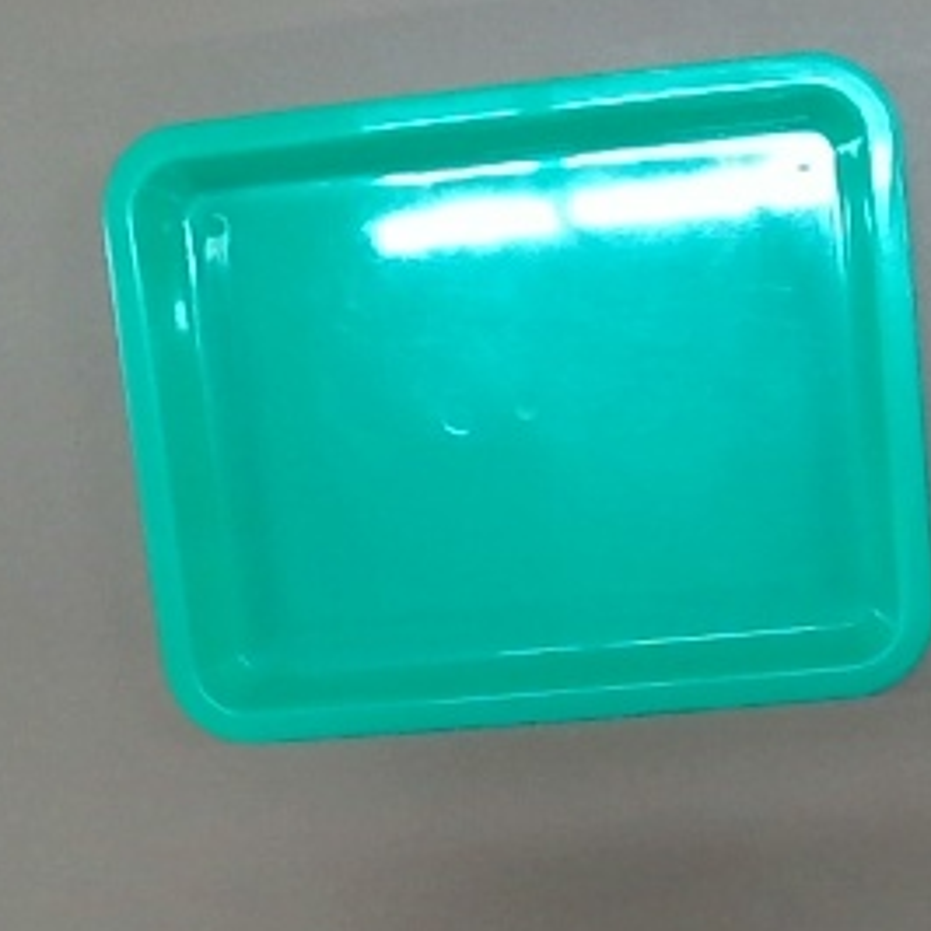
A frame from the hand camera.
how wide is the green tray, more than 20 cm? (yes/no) Yes
